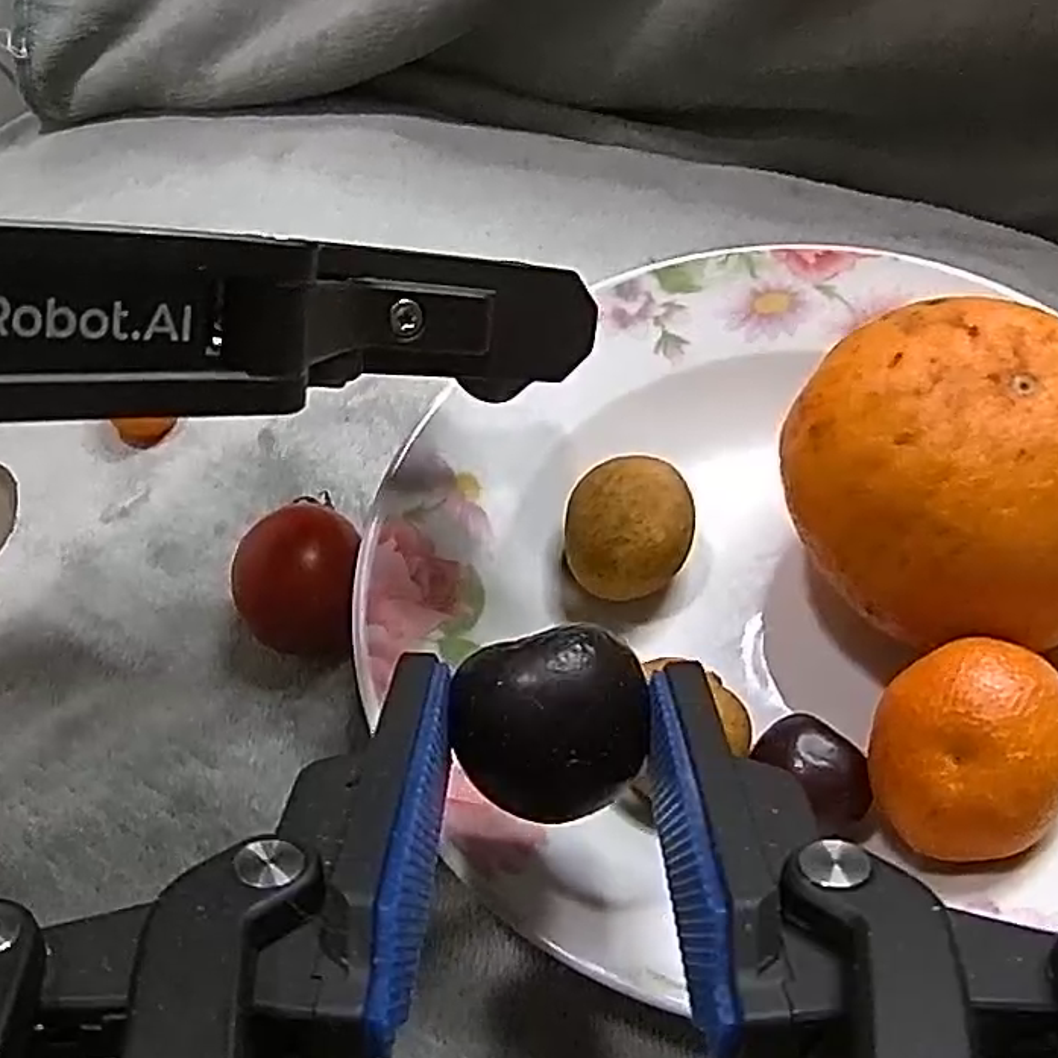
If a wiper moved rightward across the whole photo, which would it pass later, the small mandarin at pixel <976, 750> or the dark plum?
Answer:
the small mandarin
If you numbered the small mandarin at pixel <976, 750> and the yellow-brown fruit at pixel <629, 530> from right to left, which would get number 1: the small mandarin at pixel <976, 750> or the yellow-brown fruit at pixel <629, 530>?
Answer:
the small mandarin
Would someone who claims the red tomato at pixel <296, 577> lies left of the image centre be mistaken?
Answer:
no
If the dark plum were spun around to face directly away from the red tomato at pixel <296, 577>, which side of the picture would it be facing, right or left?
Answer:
right
